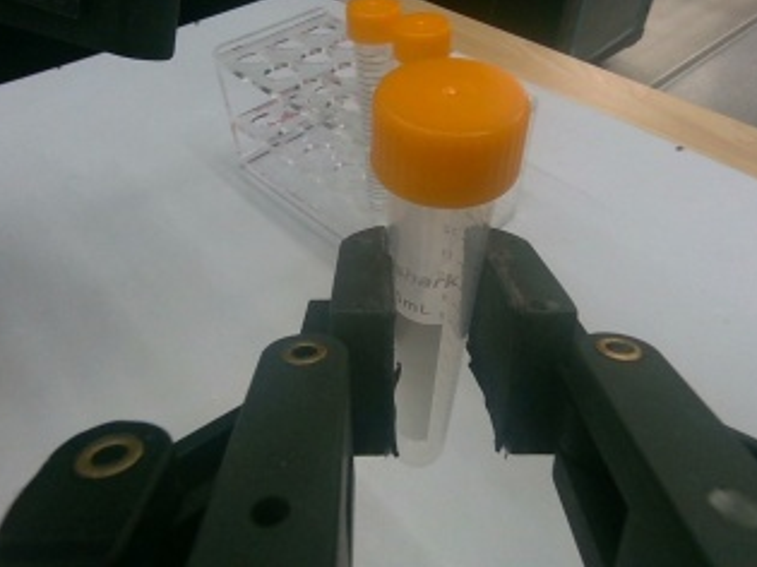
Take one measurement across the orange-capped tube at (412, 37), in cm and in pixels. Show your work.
Physical span ~ 2.0 cm
Endpoints: (392, 41), (449, 31)
Apparent span = sqrt((449 - 392)**2 + (41 - 31)**2) = 58 px
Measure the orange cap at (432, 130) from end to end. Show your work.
Physical span ~ 1.7 cm
Endpoints: (374, 123), (524, 142)
Apparent span = sqrt((524 - 374)**2 + (142 - 123)**2) = 151 px
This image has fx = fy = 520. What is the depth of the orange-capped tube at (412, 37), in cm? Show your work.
Distance = focal length * physical span / apparent span = 520 * 2.0 / 58 = 17.9 cm
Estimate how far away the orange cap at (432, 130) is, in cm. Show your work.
Distance = focal length * physical span / apparent span = 520 * 1.7 / 151 = 5.9 cm
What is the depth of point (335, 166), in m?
0.261
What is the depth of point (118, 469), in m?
0.055
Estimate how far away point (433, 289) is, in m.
0.079
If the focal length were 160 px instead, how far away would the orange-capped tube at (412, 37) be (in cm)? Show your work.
Distance = focal length * physical span / apparent span = 160 * 2.0 / 58 = 5.5 cm
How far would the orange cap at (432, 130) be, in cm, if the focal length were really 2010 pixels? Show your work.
Distance = focal length * physical span / apparent span = 2010 * 1.7 / 151 = 22.6 cm
